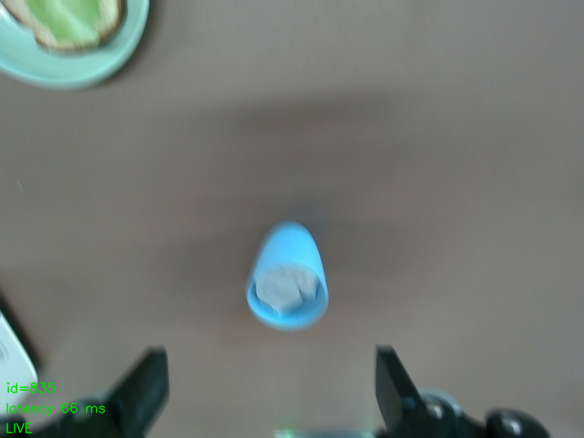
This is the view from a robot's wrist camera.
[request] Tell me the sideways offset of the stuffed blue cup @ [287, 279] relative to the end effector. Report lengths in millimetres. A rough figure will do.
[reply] 3 mm to the right
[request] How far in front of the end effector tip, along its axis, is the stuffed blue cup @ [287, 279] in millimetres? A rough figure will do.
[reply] 201 mm
